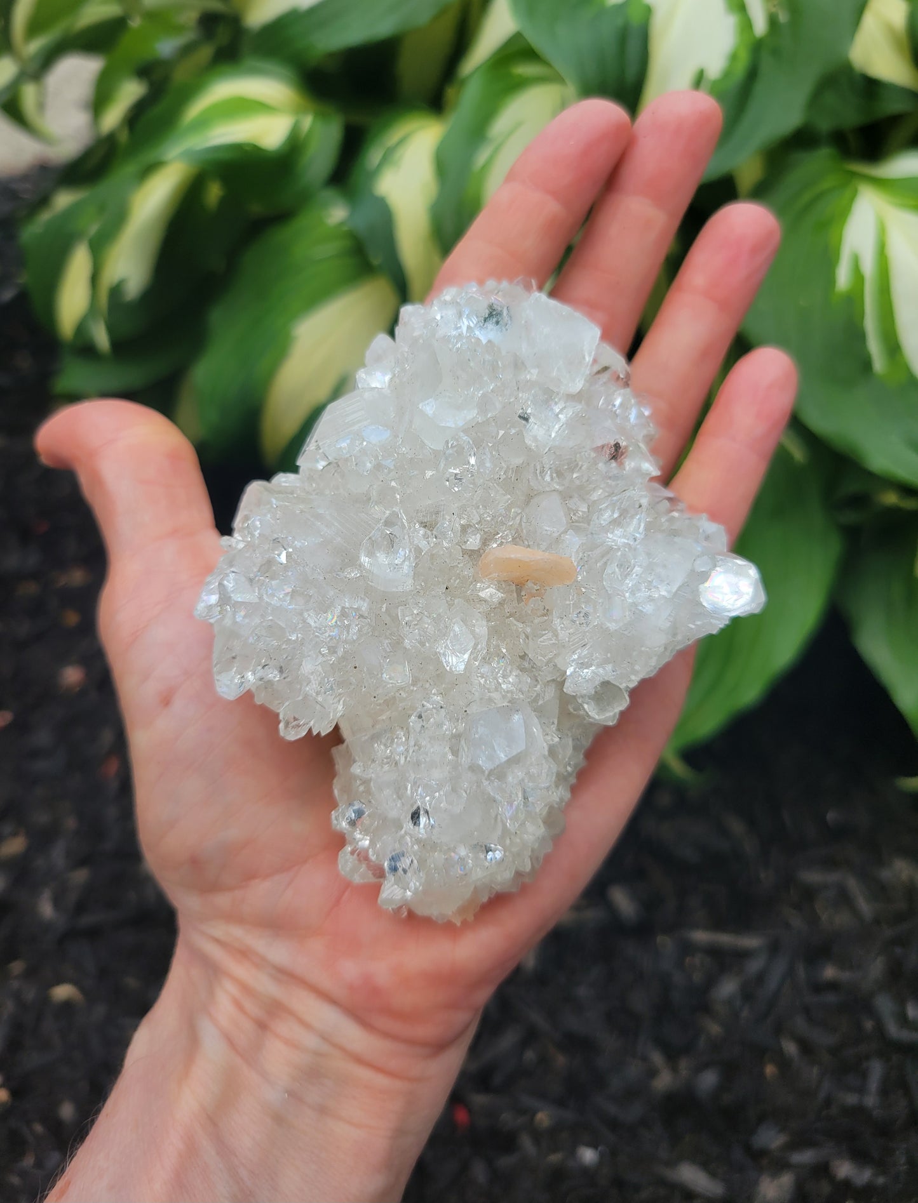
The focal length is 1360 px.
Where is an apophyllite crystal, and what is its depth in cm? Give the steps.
Position in the image: (465, 587)
Endpoints: (384, 904), (538, 294)
Span in pixels = sqrt((538 - 384)^2 + (904 - 294)^2) = 629 px
Physical span ≈ 12.1 cm
Depth = focal length * physical span / span in pixels = 1360 * 12.1 / 629 = 26.2 cm
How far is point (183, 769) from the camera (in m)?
0.269
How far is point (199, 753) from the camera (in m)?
0.269
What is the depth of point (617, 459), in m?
0.276
